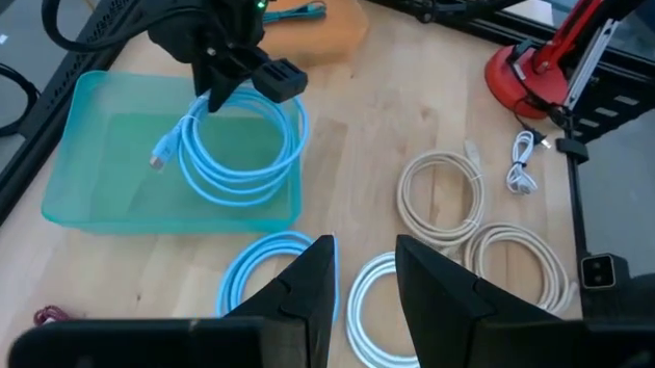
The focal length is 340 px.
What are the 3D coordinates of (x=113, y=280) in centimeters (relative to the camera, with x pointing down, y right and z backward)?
(10.6, -23.5, -36.9)

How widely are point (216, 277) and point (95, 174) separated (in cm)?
19.8

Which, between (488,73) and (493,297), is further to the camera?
(488,73)

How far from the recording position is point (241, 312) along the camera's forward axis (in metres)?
0.06

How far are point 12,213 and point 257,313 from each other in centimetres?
46.6

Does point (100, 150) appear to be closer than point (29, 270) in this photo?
No

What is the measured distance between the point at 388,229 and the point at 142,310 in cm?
30.4

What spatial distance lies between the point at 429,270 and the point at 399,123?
47.3cm

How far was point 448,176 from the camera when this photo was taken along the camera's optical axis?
0.50 metres

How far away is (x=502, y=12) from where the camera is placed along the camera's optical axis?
0.66 metres

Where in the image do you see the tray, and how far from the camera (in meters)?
(90, 220), 0.390 meters

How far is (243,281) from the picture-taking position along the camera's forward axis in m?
0.38

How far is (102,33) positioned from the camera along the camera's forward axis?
1.613 ft

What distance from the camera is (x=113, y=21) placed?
50.1cm

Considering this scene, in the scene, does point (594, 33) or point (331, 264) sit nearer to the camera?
point (331, 264)

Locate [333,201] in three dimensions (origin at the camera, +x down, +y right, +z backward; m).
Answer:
(0.023, 0.008, -0.453)

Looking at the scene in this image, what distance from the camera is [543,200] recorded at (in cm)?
51.4

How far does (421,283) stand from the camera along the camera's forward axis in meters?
0.08
